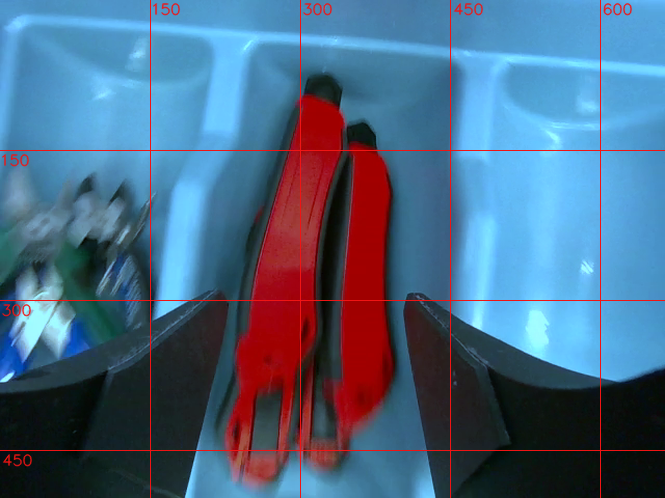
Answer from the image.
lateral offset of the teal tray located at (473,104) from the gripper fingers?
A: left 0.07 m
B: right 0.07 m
B
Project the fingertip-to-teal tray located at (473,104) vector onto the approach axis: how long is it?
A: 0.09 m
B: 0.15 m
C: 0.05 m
A
